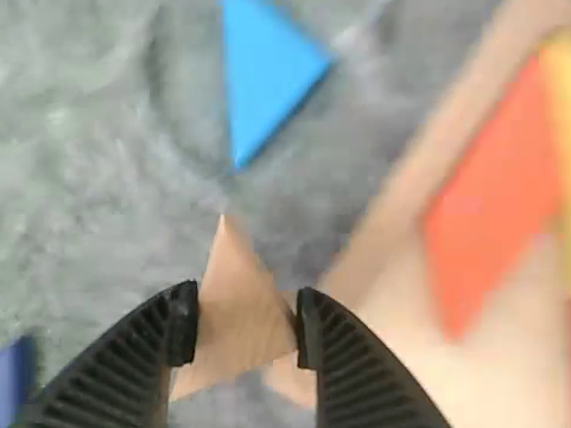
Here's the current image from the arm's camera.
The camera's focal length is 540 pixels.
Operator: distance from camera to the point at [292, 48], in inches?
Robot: about 5.2in
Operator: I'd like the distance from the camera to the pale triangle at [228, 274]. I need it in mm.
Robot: about 115mm
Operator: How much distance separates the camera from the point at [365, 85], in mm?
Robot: about 141mm
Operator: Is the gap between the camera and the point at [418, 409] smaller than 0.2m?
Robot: yes
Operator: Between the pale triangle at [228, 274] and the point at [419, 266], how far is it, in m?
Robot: about 0.060m
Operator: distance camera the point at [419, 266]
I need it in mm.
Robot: about 150mm
